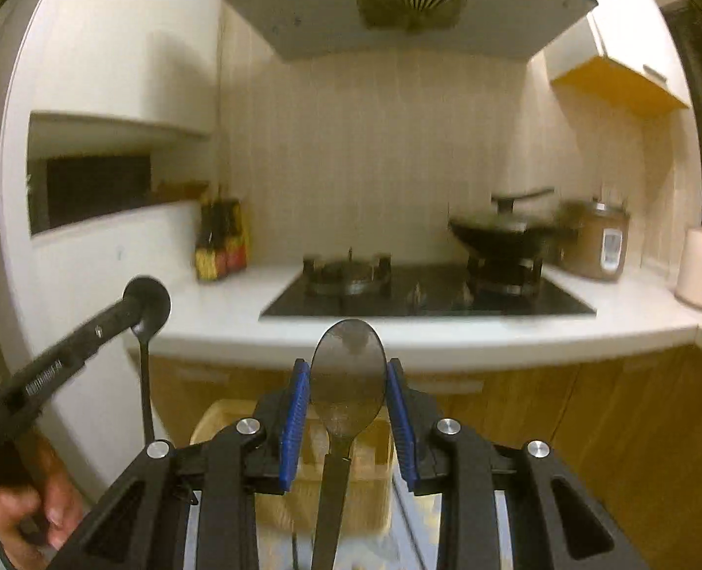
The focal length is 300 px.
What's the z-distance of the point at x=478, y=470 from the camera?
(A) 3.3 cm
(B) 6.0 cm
(B)
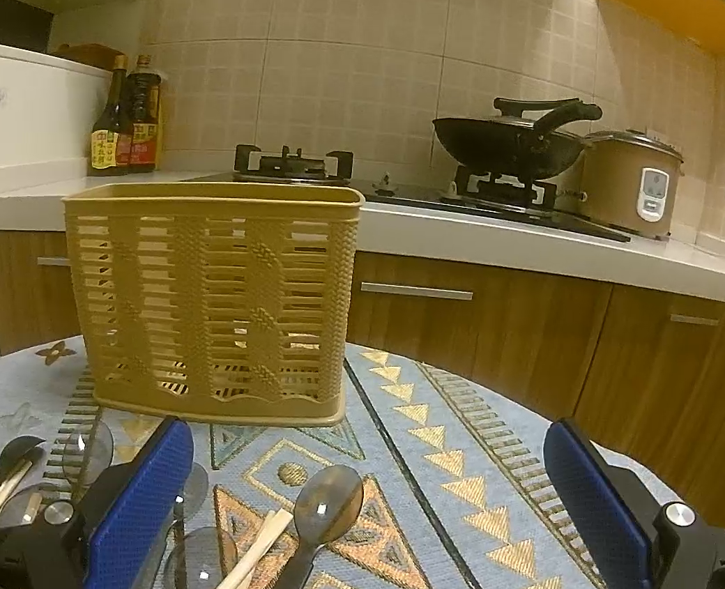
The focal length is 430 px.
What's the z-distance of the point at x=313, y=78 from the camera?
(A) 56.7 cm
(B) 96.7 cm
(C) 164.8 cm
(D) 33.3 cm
(B)
